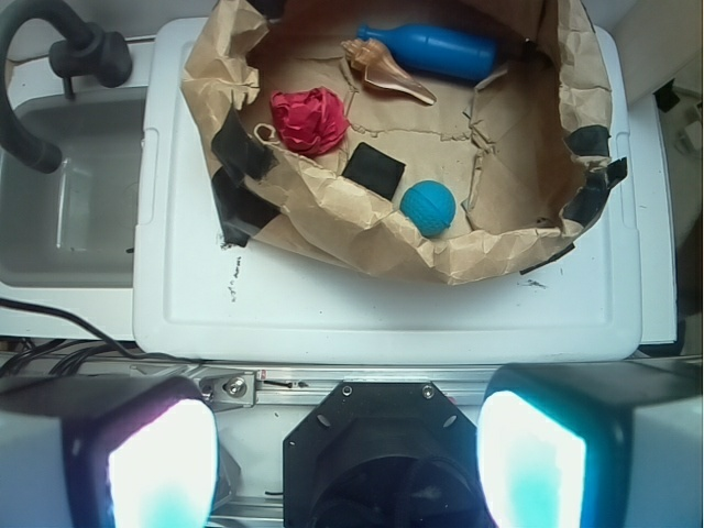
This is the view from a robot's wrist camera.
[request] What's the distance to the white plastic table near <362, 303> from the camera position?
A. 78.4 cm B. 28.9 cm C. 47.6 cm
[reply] B. 28.9 cm
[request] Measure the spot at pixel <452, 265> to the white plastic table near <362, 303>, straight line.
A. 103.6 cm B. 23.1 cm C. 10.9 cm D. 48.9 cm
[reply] C. 10.9 cm
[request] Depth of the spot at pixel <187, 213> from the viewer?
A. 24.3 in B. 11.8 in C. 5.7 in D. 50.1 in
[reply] B. 11.8 in
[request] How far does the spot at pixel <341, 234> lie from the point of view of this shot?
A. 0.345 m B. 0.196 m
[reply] B. 0.196 m
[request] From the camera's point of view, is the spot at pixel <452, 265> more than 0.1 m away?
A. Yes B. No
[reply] A. Yes
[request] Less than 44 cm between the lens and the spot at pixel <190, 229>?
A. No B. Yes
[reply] B. Yes
